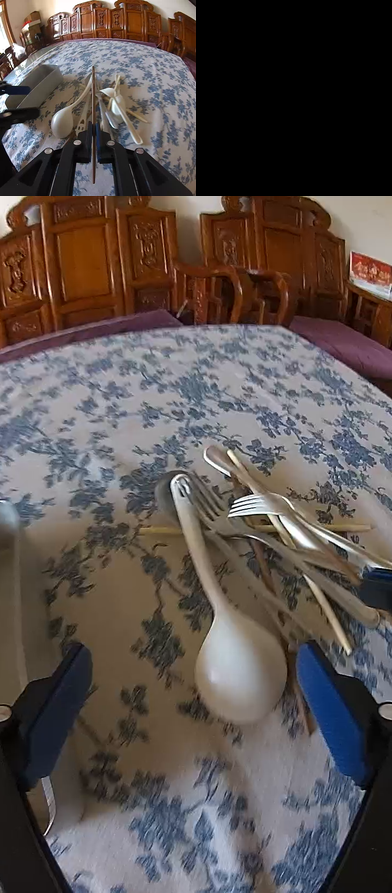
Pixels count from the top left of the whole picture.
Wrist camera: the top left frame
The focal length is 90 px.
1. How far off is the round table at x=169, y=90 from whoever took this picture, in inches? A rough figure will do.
9 inches
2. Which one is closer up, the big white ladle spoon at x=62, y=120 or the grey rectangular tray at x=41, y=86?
The big white ladle spoon
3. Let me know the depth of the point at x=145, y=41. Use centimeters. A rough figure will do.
91 centimeters
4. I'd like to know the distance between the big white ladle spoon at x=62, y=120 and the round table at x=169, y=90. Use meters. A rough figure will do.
0.29 meters
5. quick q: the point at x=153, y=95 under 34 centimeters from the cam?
Yes
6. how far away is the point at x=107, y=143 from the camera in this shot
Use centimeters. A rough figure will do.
8 centimeters
